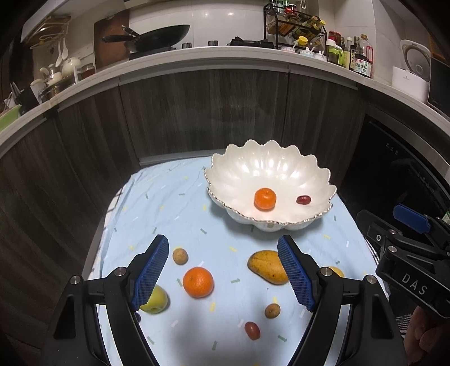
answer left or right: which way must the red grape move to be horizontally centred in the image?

left

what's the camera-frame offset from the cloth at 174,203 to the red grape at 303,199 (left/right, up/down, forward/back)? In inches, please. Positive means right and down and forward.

(+11.3, -0.3, -1.2)

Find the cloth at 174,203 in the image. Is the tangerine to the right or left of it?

right

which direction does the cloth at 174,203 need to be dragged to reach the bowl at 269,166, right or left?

right

